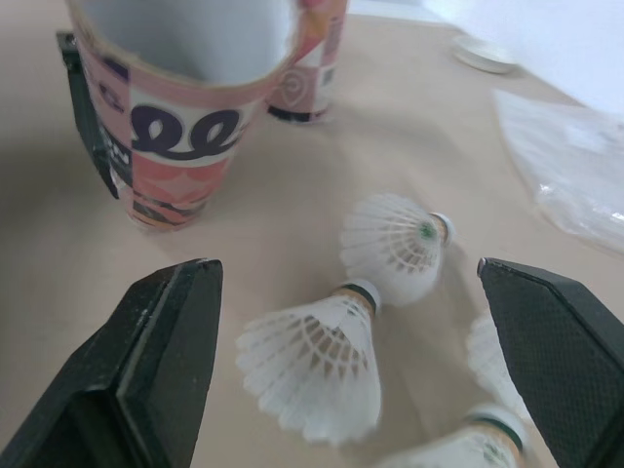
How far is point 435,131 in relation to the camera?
39.0cm

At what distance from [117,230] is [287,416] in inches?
5.72

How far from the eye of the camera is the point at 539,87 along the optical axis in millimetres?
555

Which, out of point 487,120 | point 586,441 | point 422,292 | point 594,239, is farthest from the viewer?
point 487,120

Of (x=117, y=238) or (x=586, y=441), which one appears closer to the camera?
(x=586, y=441)

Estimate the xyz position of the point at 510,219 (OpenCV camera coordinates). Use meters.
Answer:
(0.157, -0.013, 0.302)

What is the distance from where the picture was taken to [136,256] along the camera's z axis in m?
0.210

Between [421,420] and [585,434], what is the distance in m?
0.118

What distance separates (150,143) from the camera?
133mm

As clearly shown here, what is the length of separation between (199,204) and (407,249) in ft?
0.384

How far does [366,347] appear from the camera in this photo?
0.540ft

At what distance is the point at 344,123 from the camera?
36.8 cm

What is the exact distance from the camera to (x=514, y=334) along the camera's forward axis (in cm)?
8.9

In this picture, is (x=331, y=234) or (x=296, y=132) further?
(x=296, y=132)

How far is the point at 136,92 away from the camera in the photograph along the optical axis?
0.360 ft

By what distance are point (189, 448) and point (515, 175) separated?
1.203 ft

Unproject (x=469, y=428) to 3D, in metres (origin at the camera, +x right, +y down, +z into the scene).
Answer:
(0.065, 0.081, 0.158)

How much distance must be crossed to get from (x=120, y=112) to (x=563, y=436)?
14.3 centimetres

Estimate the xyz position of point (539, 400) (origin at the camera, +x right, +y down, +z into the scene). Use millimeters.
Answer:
(47, 34, 77)

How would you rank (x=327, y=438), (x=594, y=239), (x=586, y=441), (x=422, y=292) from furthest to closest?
1. (x=594, y=239)
2. (x=422, y=292)
3. (x=327, y=438)
4. (x=586, y=441)

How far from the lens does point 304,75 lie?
324 mm

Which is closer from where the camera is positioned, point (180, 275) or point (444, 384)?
point (180, 275)
